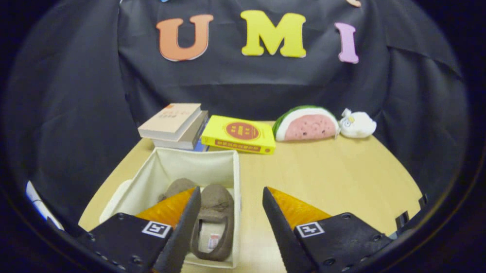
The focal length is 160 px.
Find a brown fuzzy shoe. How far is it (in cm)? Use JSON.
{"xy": [212, 233], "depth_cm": 23.7}
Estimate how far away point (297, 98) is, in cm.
85.9
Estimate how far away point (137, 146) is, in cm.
55.0
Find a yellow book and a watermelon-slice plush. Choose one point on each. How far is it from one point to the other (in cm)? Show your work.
Yellow book: pixel (230, 133), depth ≈ 56.0 cm
Watermelon-slice plush: pixel (307, 122), depth ≈ 57.8 cm
Offset in the image plane ≈ 30.8 cm
Depth offset = 57.8 - 56.0 = 1.8 cm
Total distance = sqrt(offset in the image plane^2 + depth offset^2) = sqrt(30.8^2 + 1.8^2) = 30.9 cm
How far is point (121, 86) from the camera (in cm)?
77.3
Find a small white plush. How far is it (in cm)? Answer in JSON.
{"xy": [357, 125], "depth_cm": 55.6}
